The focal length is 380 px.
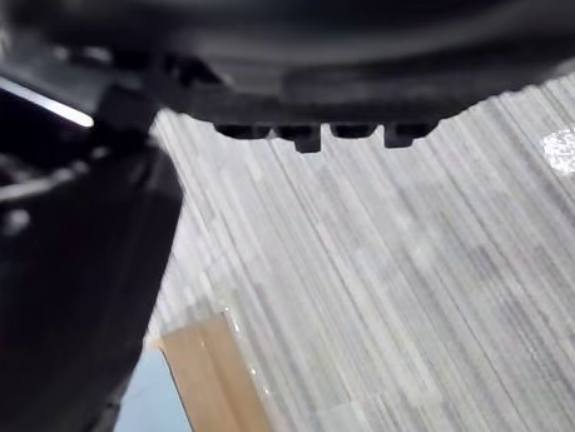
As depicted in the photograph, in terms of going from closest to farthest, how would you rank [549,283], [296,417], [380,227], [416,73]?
[416,73] < [549,283] < [380,227] < [296,417]

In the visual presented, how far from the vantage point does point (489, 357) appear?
2.270 ft

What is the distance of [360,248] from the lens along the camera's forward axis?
0.833 meters

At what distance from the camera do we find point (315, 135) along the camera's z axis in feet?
0.315

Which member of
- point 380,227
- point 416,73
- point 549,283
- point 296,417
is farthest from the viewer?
point 296,417

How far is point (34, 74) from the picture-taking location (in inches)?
2.04

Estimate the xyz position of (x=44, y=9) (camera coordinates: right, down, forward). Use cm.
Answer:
(-3.1, -2.6, 4.7)

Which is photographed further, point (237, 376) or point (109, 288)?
point (237, 376)

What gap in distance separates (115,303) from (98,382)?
0.62 inches

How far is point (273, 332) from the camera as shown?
1.086 m

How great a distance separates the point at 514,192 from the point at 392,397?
0.523 metres

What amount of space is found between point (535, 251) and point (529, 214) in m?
0.059

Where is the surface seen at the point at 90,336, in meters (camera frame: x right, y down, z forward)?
(-0.031, 0.019, 0.061)

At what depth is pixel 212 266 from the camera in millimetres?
1224

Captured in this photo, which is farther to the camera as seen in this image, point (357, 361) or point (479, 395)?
point (357, 361)

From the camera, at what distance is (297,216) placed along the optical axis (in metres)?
0.937

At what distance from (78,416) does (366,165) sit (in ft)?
2.467

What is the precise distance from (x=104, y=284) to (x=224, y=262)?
1.138 metres

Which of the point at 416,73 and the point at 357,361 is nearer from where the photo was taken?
the point at 416,73

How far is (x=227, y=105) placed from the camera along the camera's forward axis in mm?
67

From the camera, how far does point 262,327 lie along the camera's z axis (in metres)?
1.114

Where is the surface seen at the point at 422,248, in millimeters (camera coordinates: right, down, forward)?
(264, 64, 735)

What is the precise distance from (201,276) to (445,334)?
0.809 meters
